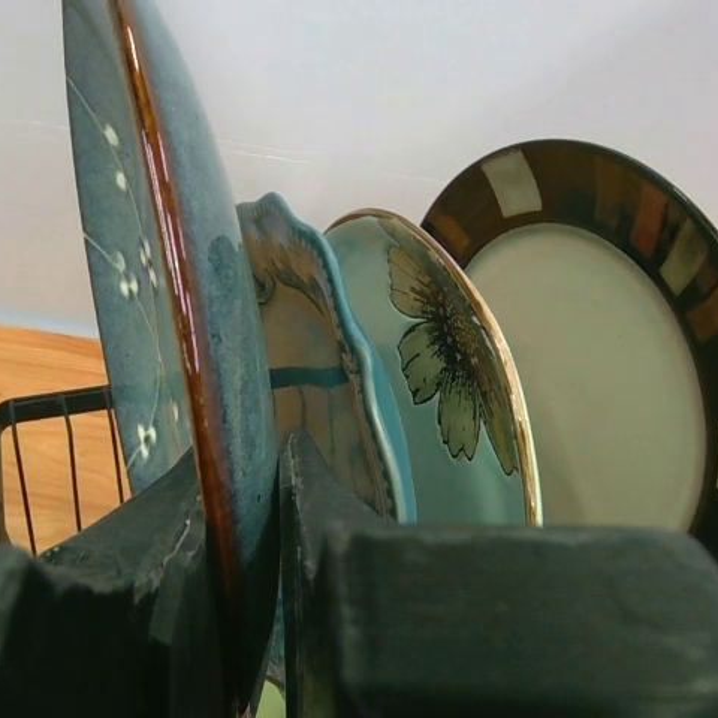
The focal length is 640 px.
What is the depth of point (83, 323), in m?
0.695
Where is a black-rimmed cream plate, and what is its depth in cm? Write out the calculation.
Pixel: (606, 275)
Opposite edges: (540, 141), (709, 549)
Size in pixels = √((709 - 540)² + (549 - 141)²) = 442 px
Physical size ≈ 15.8 cm
Distance = focal length × physical size / size in pixels = 640 × 15.8 / 442 = 22.9 cm
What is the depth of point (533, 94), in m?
0.497
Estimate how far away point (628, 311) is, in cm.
23.6
